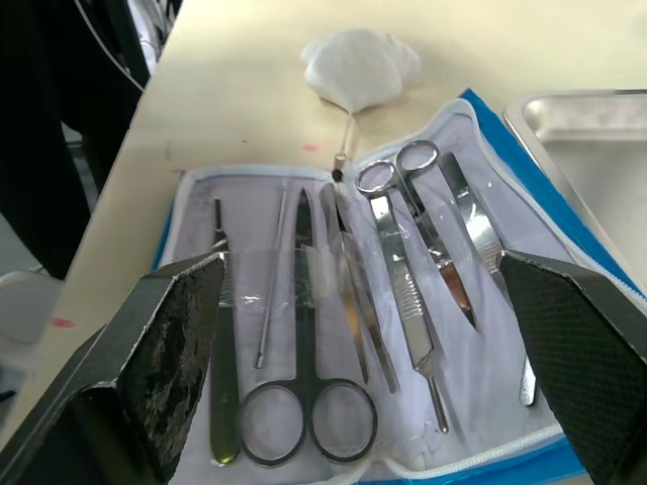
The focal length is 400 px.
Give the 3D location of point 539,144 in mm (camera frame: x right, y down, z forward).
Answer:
(124, -55, 228)

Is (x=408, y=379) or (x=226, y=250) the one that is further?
(x=226, y=250)

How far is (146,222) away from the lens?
201 mm

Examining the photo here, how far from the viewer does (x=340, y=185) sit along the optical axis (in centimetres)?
21.4

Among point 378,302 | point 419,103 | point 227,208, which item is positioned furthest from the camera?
point 419,103

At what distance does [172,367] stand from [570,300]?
0.072 metres

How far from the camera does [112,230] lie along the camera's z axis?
7.82 inches

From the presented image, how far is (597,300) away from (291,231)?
141 millimetres

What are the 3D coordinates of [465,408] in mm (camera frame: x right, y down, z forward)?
(46, 56, 129)

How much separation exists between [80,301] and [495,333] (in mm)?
171

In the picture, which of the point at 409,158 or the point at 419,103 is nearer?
the point at 409,158

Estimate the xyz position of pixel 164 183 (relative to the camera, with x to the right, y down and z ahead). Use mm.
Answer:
(-93, -32, 227)

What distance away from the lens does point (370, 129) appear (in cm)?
27.2

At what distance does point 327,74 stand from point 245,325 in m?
0.226

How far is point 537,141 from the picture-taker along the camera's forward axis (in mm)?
229

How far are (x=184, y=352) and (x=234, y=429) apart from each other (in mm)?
68

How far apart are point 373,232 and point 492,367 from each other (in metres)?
0.076

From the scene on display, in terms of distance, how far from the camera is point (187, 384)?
7.4cm

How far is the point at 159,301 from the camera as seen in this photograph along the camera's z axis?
6.7 cm

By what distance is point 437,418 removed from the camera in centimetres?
12.7

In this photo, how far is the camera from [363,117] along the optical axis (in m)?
0.284

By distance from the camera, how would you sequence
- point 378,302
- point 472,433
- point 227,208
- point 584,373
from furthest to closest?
1. point 227,208
2. point 378,302
3. point 472,433
4. point 584,373

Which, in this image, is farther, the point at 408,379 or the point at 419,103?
the point at 419,103
